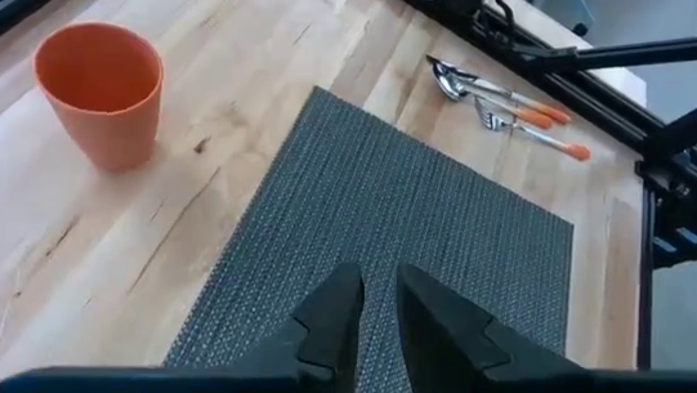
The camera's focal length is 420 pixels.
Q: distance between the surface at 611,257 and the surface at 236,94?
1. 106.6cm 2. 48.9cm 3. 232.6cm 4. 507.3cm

2

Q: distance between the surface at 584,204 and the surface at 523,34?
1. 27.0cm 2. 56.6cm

1

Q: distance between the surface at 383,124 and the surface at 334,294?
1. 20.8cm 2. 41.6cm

2

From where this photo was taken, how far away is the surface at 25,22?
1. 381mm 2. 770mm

1

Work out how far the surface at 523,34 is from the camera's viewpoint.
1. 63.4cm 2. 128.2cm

1

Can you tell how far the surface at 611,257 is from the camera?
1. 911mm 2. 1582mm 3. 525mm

3

